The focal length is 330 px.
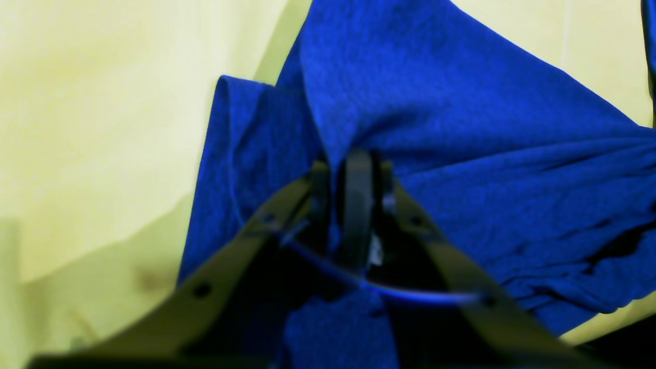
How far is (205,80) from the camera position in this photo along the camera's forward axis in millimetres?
148

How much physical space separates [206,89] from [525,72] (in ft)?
0.61

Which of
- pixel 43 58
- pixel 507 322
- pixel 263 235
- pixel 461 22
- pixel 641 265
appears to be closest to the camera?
pixel 507 322

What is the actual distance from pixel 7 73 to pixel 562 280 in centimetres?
31.7

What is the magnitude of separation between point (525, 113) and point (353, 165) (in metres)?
0.15

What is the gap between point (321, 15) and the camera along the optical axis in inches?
5.94

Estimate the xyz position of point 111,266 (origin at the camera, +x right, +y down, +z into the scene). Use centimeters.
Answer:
(-8.8, 3.4, 13.9)

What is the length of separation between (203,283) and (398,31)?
0.14 meters

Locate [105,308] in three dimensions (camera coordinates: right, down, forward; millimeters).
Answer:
(-90, 50, 139)

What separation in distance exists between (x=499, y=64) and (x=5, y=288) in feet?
0.83

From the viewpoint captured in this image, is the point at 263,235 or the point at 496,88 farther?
the point at 496,88

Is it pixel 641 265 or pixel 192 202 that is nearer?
pixel 192 202

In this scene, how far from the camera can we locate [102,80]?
0.13 meters

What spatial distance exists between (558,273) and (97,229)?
275 mm

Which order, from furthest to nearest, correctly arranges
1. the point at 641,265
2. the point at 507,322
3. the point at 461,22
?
the point at 641,265
the point at 461,22
the point at 507,322

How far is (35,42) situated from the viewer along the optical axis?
0.12 metres

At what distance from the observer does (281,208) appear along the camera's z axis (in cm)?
9.8

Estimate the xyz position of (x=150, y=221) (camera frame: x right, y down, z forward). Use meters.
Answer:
(-0.075, 0.016, 0.144)

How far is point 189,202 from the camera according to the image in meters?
0.14

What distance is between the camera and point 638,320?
1.159 feet

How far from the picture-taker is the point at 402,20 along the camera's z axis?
15.7 cm

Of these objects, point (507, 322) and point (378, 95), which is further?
point (378, 95)

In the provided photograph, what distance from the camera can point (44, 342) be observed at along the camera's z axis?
0.435 feet
